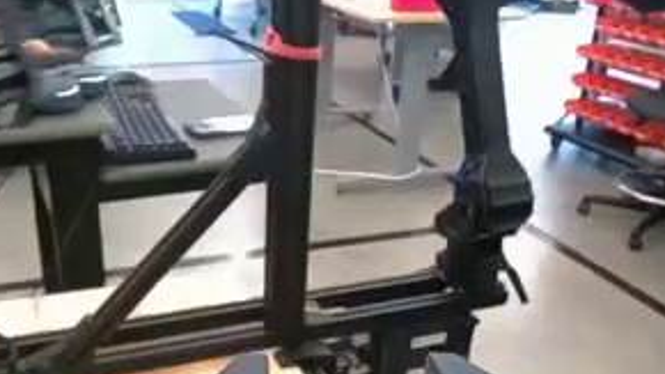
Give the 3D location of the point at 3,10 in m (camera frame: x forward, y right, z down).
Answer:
(0.274, -0.121, -0.065)

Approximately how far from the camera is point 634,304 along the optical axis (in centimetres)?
264.6

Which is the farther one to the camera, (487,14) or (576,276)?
(576,276)

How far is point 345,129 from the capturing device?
4.405m

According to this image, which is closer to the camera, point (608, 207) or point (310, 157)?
point (310, 157)

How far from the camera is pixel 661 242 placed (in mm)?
3156

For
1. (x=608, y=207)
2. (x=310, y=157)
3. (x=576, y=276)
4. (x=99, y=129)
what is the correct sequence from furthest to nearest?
(x=608, y=207)
(x=576, y=276)
(x=99, y=129)
(x=310, y=157)

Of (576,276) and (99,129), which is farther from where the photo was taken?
(576,276)

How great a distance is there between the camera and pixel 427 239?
3.080m

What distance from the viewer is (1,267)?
100.25 inches

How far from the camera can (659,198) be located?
318.7cm

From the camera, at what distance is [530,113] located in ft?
14.390

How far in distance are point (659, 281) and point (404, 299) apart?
2.283 meters

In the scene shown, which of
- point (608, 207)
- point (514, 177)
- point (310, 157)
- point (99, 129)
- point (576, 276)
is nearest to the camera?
point (310, 157)

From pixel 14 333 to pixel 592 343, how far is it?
2.036 meters

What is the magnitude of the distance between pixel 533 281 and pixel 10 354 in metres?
2.329

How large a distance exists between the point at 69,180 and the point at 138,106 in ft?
0.904

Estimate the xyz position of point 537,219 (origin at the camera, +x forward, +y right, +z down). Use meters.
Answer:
(3.338, 0.899, 0.149)

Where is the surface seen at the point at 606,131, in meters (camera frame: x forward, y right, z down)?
(3.967, 1.407, -0.273)

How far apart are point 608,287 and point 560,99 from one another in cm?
200.5

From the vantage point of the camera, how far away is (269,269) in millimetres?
743

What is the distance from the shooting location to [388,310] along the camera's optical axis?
2.658 ft

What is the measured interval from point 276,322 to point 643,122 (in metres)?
3.355
